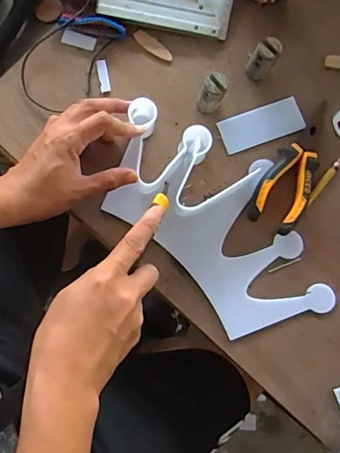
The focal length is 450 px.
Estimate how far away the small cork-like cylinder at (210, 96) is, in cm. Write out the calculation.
Edges: (220, 72), (204, 114)
Physical span ≈ 4.8 cm
Apparent span = √((220 - 204)² + (114 - 72)²) = 45 px
Depth = focal length · physical span / apparent span = 450 · 4.8 / 45 = 48.0 cm
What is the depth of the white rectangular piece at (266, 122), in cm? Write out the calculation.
Edges: (221, 139), (300, 111)
Physical span ≈ 9.5 cm
Apparent span = √((300 - 221)² + (139 - 111)²) = 84 px
Depth = focal length · physical span / apparent span = 450 · 9.5 / 84 = 50.9 cm
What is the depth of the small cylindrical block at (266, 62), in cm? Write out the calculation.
Edges: (277, 38), (249, 79)
Physical span ≈ 5.4 cm
Apparent span = √((277 - 249)² + (79 - 38)²) = 50 px
Depth = focal length · physical span / apparent span = 450 · 5.4 / 50 = 48.6 cm
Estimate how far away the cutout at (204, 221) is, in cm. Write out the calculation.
Edges: (128, 105), (329, 312)
Physical span ≈ 30.2 cm
Apparent span = √((329 - 128)² + (312 - 105)²) = 289 px
Depth = focal length · physical span / apparent span = 450 · 30.2 / 289 = 47.0 cm
